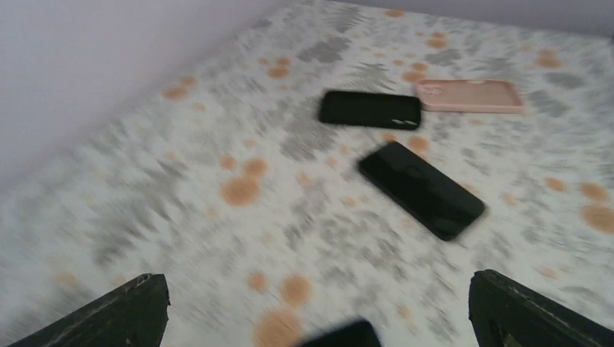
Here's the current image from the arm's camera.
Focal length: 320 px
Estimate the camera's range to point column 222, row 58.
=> 62.8 cm
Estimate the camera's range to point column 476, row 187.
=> 37.8 cm
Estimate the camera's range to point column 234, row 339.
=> 26.9 cm
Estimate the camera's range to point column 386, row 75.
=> 56.7 cm
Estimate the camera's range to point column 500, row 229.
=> 33.5 cm
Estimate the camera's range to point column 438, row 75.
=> 56.2 cm
